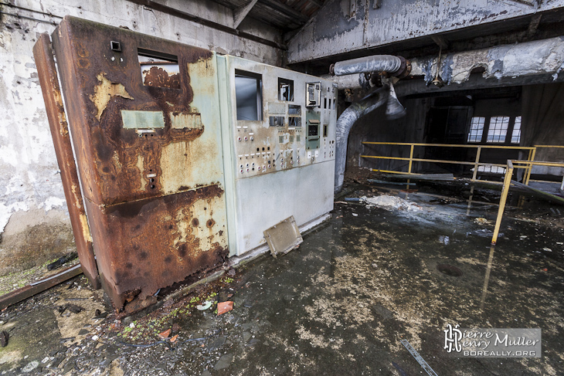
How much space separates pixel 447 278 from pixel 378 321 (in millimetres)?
1103

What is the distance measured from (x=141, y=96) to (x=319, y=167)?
8.20 feet

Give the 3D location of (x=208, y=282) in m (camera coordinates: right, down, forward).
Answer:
(-0.76, 0.97, 2.45)

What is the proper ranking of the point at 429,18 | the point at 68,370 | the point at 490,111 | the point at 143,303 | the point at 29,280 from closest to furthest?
the point at 68,370 < the point at 143,303 < the point at 29,280 < the point at 429,18 < the point at 490,111

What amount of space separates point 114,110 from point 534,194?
7.58 metres

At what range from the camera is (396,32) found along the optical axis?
3.92m

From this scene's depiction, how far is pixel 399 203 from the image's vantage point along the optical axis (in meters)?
4.79

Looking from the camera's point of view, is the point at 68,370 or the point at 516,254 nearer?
the point at 68,370

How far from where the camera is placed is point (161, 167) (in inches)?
80.5

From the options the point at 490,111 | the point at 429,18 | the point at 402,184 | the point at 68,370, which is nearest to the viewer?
the point at 68,370

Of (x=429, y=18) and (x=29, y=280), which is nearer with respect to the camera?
(x=29, y=280)

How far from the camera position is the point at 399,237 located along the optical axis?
3406 millimetres

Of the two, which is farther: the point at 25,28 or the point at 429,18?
the point at 429,18

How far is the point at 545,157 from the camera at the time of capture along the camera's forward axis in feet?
21.9

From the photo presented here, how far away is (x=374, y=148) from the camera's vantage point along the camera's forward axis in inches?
300

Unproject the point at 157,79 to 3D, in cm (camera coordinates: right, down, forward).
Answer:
(-105, -91, 200)

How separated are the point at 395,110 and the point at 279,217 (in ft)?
11.4

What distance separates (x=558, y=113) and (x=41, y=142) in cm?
1102

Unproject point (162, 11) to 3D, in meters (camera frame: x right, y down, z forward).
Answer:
(-1.67, -2.46, 3.33)

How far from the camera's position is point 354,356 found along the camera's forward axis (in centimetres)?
167

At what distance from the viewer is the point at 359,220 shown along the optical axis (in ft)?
13.2

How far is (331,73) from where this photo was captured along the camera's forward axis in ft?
15.1

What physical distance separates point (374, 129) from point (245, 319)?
22.6 ft
